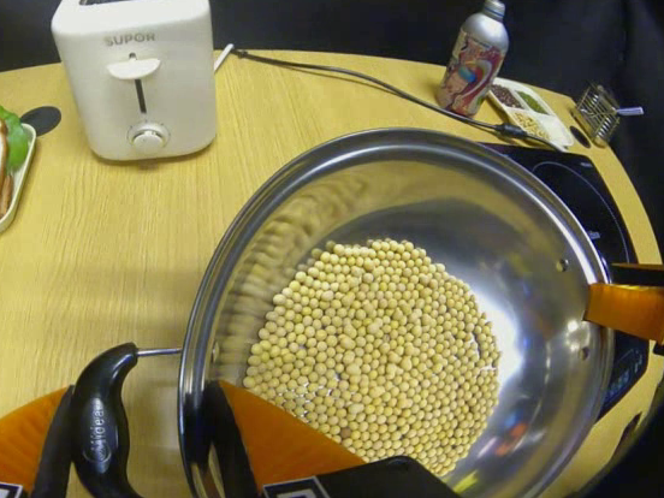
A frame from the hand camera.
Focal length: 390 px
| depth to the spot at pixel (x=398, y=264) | 9.5 inches |
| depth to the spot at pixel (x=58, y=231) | 8.6 inches |
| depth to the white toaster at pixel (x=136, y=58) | 7.4 inches |
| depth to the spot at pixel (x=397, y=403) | 8.2 inches |
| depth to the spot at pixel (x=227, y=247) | 5.7 inches |
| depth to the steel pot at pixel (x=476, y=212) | 9.3 inches |
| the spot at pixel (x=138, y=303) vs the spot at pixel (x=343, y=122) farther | The spot at pixel (x=343, y=122) |
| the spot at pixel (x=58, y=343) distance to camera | 7.1 inches |
